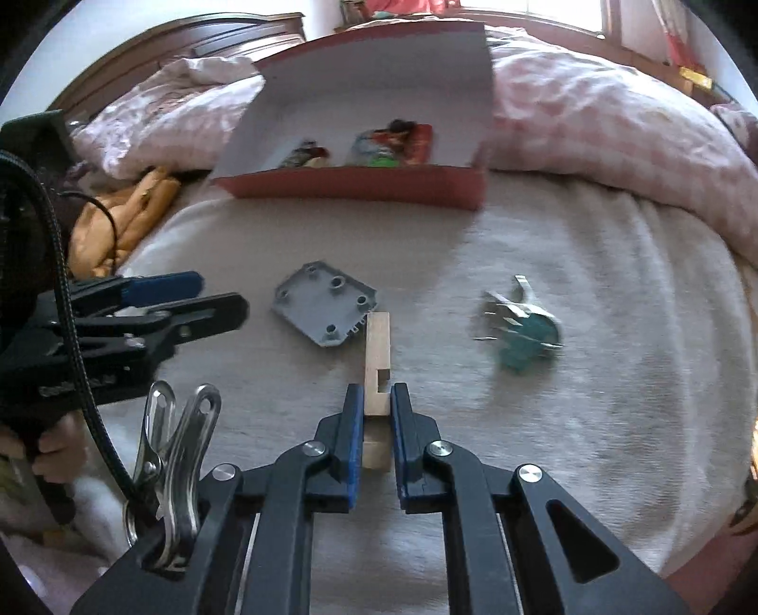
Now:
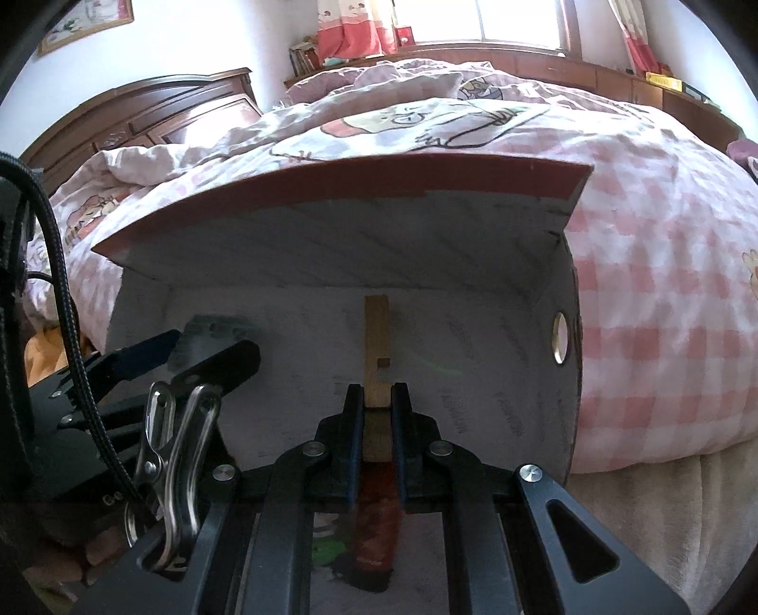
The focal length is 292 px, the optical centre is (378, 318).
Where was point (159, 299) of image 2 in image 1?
[279, 106]
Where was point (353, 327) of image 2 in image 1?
[409, 97]
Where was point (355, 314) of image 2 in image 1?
[410, 94]
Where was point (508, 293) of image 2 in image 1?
[481, 88]
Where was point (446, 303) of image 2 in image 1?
[453, 90]
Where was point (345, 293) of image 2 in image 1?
[405, 89]
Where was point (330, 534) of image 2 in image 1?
[389, 155]
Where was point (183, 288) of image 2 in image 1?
[298, 101]
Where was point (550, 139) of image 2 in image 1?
[519, 51]
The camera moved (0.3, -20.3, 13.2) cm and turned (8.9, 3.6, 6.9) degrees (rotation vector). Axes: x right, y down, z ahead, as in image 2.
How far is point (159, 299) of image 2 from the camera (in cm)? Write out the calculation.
Same point in image 1: (279, 106)
Lens distortion: too large to triangulate
Depth by eye: about 19.8 cm
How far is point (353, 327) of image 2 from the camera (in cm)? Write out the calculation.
Same point in image 1: (409, 97)
Lens distortion: too large to triangulate
Depth by eye: about 15.0 cm
